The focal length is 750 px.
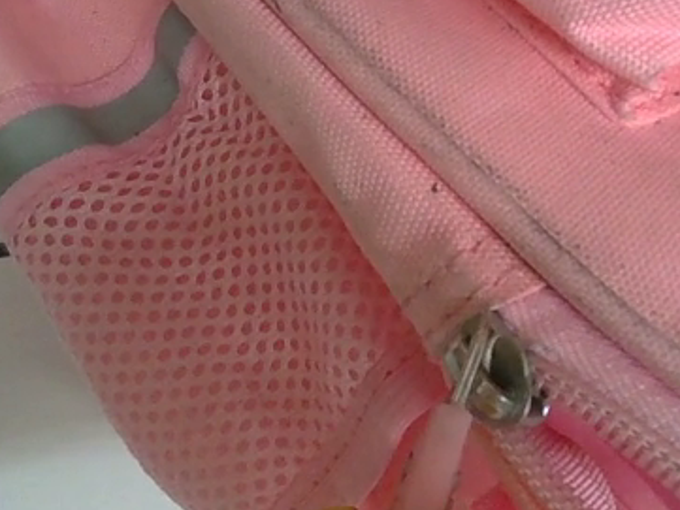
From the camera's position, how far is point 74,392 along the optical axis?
0.584 ft

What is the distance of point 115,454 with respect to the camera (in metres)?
0.175

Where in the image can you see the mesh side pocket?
(202, 300)

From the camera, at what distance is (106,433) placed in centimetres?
17.6

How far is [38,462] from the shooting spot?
17.2 cm

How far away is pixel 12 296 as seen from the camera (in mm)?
183

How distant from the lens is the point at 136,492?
173 mm

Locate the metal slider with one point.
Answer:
[498, 371]

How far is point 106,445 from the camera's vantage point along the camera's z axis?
0.176 metres
